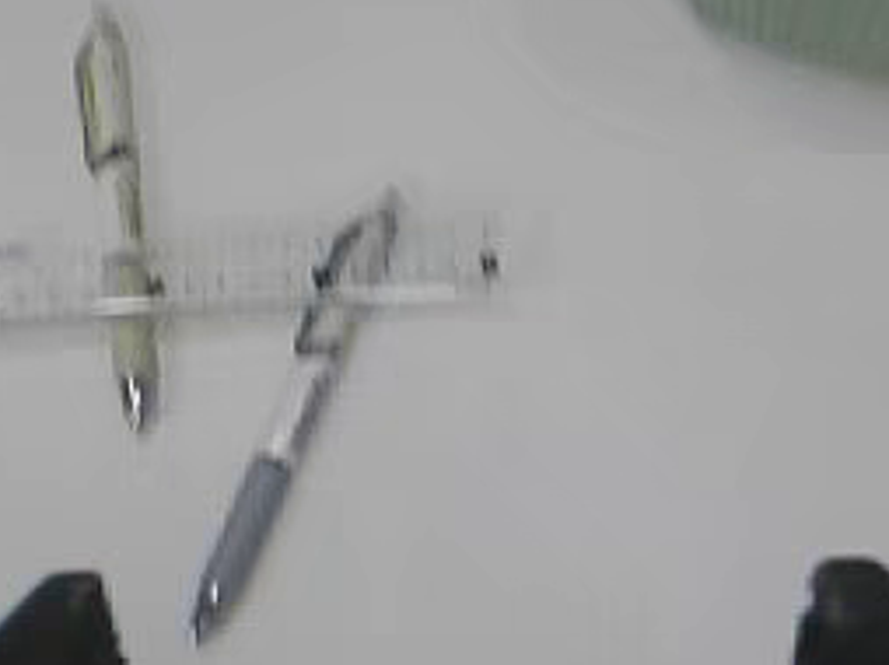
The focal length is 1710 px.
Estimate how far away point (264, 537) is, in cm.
48.8
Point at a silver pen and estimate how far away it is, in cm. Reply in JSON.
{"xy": [365, 243], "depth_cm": 51.7}
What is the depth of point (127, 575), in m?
0.489
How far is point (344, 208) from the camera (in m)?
0.530
